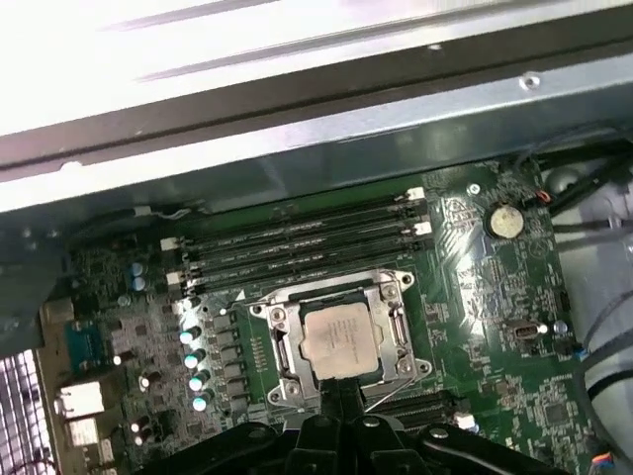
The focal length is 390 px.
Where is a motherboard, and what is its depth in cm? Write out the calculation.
Position in the image: (416, 286)
Opposite edges: (60, 391), (570, 311)
Size in pixels = sqrt((570 - 60)^2 + (391 - 311)^2) = 516 px
Actual size: about 30.1 cm
Depth = focal length * actual size / size in pixels = 390 * 30.1 / 516 = 22.8 cm
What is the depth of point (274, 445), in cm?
10.6
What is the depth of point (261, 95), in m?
0.094
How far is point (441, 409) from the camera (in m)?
0.237
